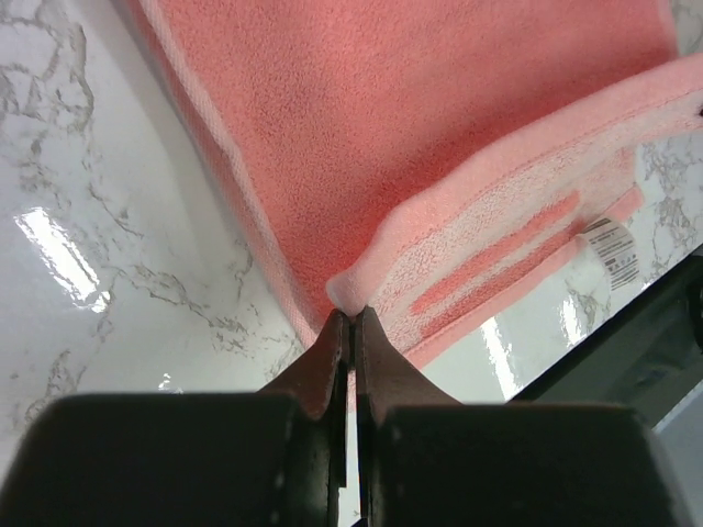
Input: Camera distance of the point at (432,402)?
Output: Maybe 7.3 centimeters.
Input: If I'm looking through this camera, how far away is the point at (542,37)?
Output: The depth is 21.6 centimeters.
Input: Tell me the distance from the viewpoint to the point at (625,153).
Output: Maybe 26.3 centimeters.
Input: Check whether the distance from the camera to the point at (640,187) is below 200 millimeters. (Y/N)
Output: N.
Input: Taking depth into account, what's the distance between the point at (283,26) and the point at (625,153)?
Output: Around 21.9 centimeters.
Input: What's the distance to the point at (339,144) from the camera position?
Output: 18.3 centimeters or so.
